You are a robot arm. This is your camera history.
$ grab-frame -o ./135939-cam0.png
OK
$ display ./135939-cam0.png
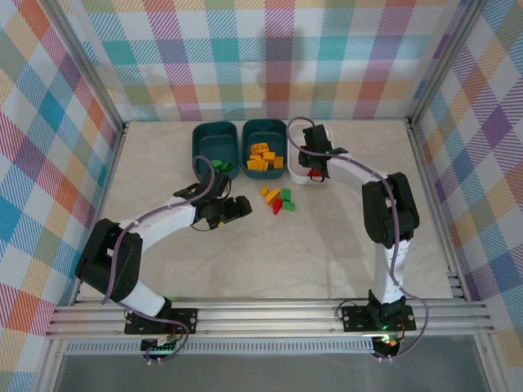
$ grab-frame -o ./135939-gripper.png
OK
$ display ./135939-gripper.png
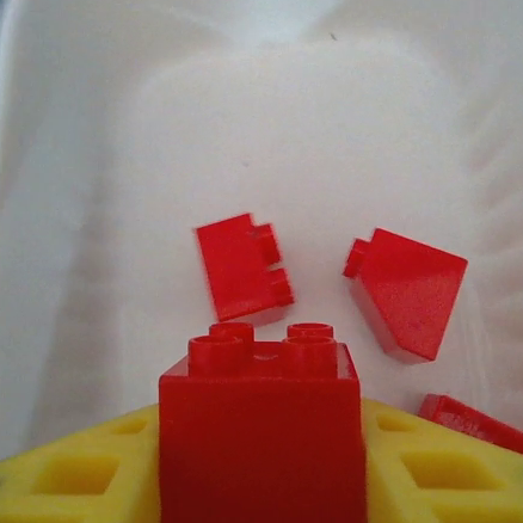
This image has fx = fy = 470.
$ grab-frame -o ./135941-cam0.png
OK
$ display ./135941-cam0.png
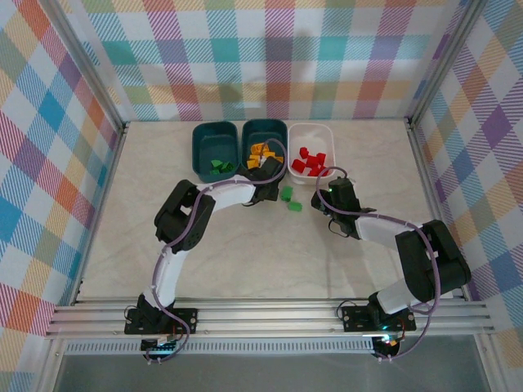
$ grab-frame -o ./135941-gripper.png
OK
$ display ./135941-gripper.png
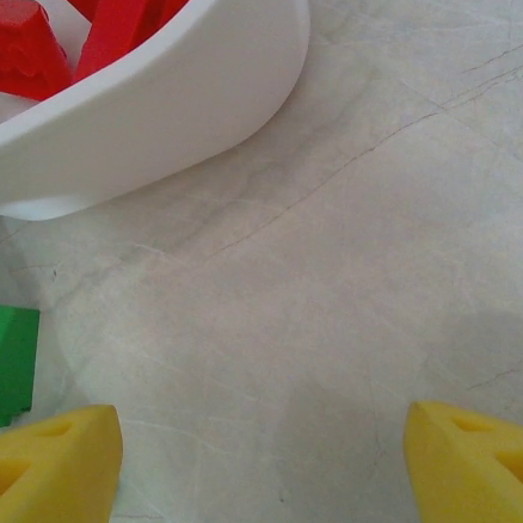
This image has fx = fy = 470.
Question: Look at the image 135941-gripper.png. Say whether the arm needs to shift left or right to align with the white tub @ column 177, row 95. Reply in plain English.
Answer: Should be left.

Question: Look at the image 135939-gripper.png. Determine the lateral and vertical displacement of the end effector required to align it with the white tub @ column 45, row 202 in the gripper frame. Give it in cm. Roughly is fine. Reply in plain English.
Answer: 7 centimeters left and 2 centimeters up in the tool frame.

